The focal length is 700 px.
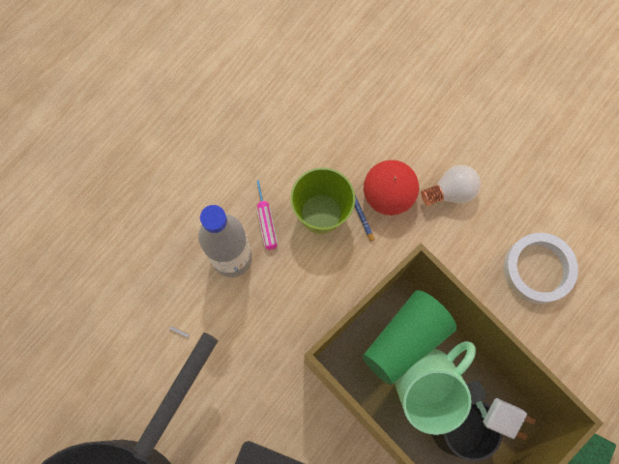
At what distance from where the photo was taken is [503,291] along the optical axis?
1025 mm

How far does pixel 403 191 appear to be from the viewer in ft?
3.235

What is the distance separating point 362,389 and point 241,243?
28.1 centimetres

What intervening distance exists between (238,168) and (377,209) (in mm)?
225

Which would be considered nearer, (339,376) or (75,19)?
(339,376)

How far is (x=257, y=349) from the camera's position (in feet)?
3.282

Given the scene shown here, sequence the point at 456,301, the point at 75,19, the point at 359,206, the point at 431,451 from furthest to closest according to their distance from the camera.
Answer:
the point at 75,19, the point at 359,206, the point at 431,451, the point at 456,301

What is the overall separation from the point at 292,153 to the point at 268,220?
0.394 feet

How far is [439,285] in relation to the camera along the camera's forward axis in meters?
0.914

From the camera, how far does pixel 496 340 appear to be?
0.890 meters

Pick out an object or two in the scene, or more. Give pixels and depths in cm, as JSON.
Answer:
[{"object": "cup", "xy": [409, 336], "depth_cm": 84.0}, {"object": "bottle", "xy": [224, 242], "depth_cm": 86.2}]

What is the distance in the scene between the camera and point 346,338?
1002 mm

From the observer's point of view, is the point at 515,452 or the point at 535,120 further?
the point at 535,120

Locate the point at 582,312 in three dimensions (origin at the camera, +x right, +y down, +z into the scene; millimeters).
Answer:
(400, 118, 1019)

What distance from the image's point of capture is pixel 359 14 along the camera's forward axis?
1.132 metres

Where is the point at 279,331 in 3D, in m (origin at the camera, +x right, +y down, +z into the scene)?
(-0.044, 0.144, 1.007)

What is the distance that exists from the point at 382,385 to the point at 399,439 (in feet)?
0.253

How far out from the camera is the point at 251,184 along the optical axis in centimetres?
106.0
